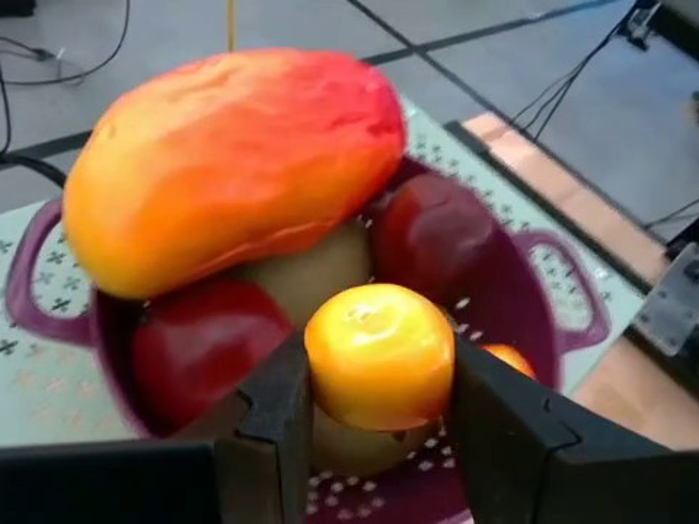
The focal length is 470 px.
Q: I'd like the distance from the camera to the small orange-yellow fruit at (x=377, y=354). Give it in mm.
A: 86
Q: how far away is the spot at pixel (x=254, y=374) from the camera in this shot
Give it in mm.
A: 82
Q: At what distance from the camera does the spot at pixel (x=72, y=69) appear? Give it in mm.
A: 1814
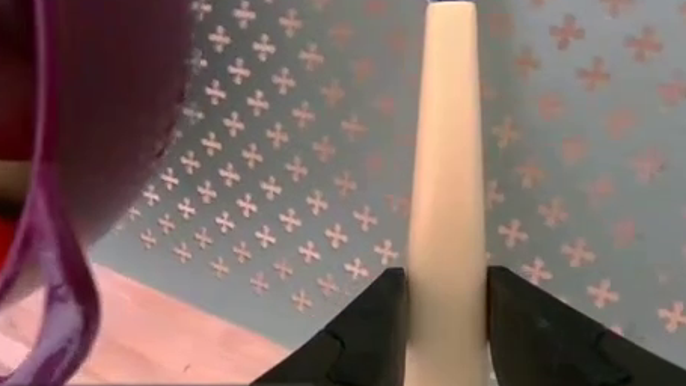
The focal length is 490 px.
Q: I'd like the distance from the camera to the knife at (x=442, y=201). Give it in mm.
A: 98
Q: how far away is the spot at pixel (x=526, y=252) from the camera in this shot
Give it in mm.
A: 118
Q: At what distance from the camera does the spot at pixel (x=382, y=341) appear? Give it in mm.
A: 70
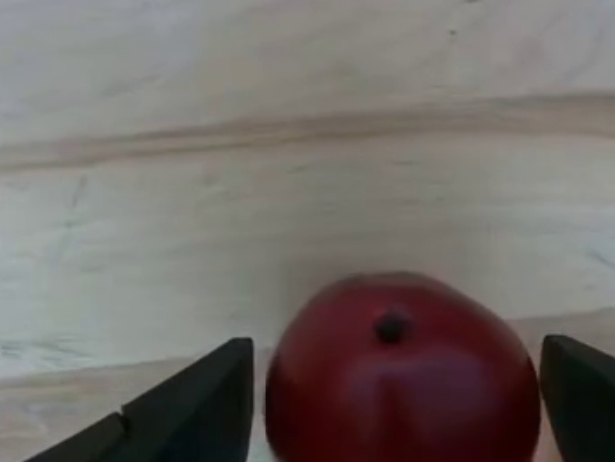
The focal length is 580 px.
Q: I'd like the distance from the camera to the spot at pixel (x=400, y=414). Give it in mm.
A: 85
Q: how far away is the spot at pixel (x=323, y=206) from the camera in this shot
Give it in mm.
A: 118
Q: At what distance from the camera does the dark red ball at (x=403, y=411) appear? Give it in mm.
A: 85
